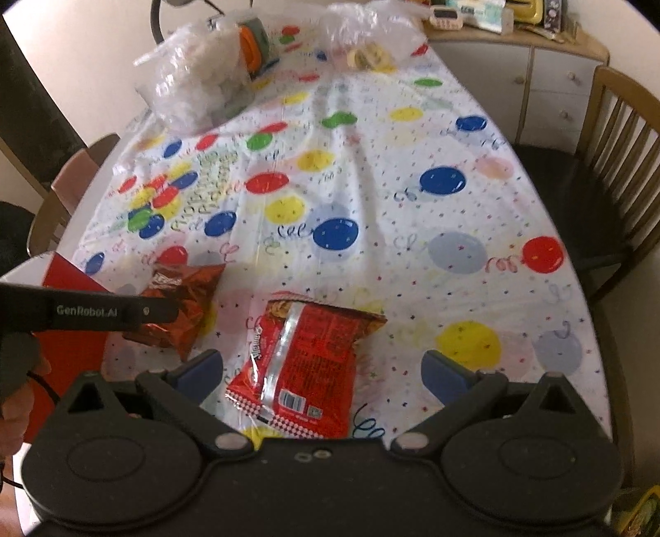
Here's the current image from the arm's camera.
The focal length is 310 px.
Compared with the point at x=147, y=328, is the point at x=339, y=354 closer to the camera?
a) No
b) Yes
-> b)
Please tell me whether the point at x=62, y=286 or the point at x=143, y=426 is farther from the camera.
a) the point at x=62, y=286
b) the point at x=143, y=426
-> a)
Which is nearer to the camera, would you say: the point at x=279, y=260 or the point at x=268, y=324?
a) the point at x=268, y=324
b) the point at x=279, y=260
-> a)
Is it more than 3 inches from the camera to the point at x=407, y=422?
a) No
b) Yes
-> b)
